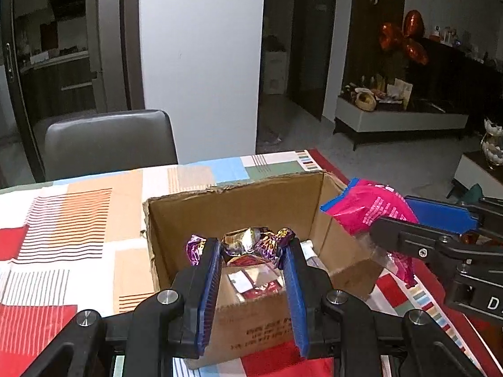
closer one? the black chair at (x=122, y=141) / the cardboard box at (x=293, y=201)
cardboard box
